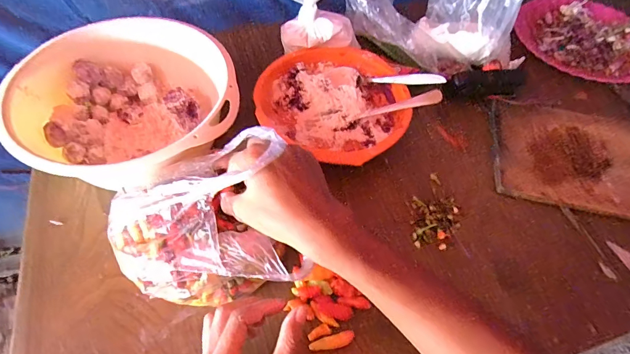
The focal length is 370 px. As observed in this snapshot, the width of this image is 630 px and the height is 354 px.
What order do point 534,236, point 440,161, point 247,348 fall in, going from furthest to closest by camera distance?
point 440,161 > point 534,236 > point 247,348

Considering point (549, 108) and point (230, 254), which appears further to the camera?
point (549, 108)

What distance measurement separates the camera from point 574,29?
0.639 m

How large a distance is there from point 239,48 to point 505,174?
0.591m

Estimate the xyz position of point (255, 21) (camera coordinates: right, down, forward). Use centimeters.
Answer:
(-12.5, -32.5, 78.3)

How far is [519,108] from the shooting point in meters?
0.532

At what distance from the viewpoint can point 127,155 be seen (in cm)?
47.9

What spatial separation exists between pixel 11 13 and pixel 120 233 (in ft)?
1.795

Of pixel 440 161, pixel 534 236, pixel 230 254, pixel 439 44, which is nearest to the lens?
pixel 230 254

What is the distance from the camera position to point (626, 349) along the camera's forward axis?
1098 millimetres

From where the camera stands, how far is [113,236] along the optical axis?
0.350 meters

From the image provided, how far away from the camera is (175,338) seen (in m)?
0.364

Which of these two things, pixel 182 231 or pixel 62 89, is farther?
pixel 62 89

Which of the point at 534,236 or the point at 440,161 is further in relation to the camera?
the point at 440,161

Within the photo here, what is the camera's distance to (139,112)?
0.505m

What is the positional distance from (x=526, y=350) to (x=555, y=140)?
1.049 feet

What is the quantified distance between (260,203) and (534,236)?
1.088 ft

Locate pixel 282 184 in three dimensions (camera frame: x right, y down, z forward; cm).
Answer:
(-2.7, 0.6, 31.4)

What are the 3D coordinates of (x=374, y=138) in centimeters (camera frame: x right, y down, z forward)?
(7.9, -5.1, 49.6)

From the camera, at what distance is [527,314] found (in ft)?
1.288

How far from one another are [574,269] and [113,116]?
1.975 ft

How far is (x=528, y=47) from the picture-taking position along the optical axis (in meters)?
0.603

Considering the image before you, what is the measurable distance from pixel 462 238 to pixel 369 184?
0.124 metres
